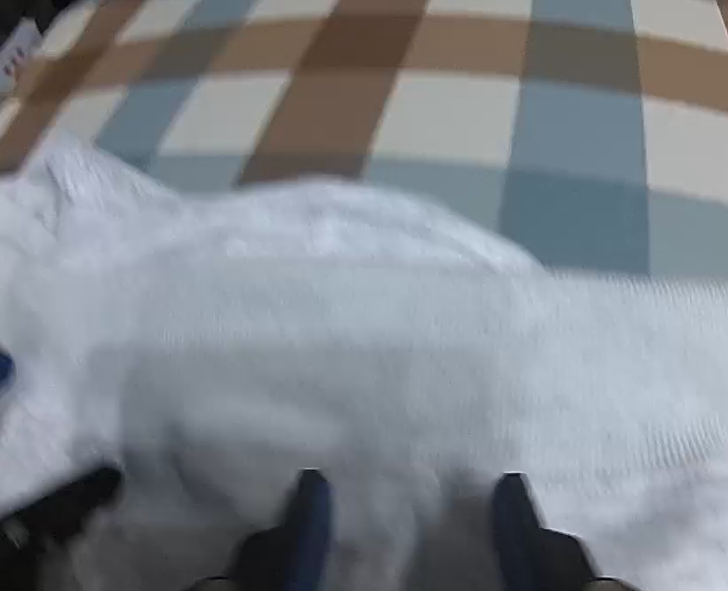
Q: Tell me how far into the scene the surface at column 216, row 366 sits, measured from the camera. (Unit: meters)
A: 0.166m or so.
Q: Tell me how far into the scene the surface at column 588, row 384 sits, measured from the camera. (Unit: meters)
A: 0.139m or so.
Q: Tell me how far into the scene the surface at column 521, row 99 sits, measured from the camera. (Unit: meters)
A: 0.247m or so.
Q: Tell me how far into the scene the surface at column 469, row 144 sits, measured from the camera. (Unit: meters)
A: 0.239m or so.
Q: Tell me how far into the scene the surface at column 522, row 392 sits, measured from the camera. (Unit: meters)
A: 0.143m or so.
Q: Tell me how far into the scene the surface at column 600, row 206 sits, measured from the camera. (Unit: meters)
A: 0.209m or so.
